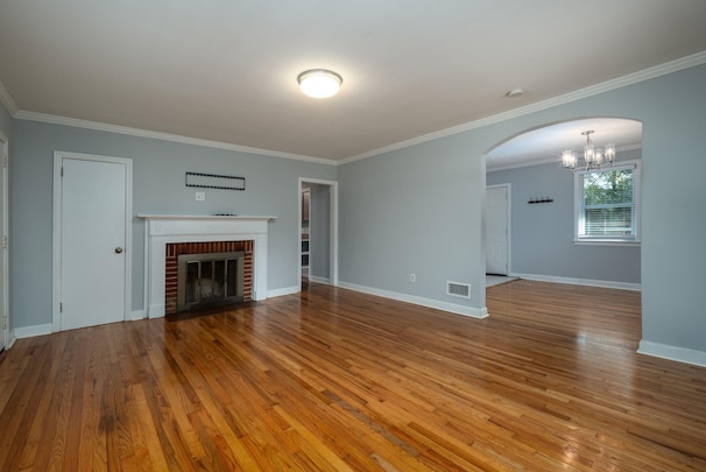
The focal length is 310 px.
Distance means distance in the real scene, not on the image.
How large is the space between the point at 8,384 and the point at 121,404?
112 cm

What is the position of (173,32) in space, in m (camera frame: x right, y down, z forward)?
(-1.23, -1.39, 2.12)

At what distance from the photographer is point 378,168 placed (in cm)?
550

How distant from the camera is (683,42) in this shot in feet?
7.91

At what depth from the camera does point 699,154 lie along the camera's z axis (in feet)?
8.74

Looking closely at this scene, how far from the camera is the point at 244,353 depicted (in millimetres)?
2937

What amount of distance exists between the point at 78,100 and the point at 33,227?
5.01 ft

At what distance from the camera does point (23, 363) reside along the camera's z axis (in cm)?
272

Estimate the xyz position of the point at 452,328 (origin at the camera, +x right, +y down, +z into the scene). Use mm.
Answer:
(1169, 1086, 3731)

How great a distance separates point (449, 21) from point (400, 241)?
343 cm

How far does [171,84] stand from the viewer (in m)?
2.88

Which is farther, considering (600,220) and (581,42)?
(600,220)

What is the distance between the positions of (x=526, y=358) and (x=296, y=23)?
327 centimetres

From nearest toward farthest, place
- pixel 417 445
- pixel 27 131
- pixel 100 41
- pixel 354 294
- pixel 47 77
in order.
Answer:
1. pixel 417 445
2. pixel 100 41
3. pixel 47 77
4. pixel 27 131
5. pixel 354 294

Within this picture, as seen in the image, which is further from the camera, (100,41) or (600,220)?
(600,220)

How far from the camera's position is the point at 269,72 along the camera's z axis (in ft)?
8.85

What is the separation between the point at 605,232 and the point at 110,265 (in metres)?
8.24

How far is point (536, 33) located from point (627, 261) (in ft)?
18.1

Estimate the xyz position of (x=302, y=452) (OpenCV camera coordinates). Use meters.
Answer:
(-0.27, 1.14, 1.65)

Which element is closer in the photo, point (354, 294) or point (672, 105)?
point (672, 105)

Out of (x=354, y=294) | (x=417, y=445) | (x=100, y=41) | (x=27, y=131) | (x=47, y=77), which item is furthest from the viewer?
(x=354, y=294)

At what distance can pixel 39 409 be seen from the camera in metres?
2.01

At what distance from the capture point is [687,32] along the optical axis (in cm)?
228
